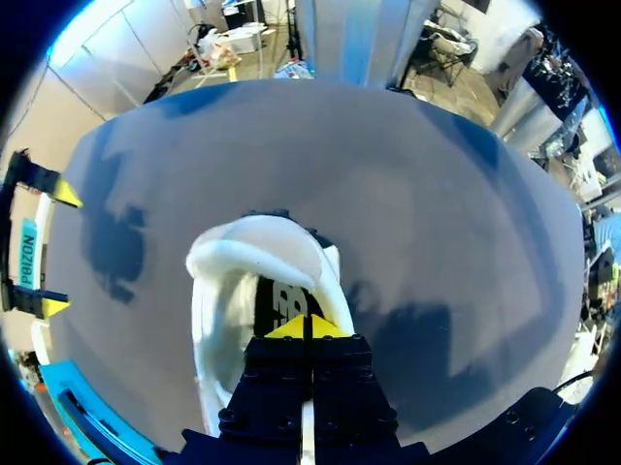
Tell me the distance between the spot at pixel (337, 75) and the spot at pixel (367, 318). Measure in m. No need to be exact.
About 0.62 meters, straight-line.

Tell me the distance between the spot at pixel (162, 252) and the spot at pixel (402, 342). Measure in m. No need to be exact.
About 0.27 meters, straight-line.

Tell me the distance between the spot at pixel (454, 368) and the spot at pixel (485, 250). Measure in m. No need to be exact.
About 0.14 meters, straight-line.

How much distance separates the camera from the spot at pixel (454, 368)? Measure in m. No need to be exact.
I'd say 0.15 meters.

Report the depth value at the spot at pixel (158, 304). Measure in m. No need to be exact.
Depth: 0.18 meters.

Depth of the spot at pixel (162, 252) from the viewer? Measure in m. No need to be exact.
Around 0.19 meters.

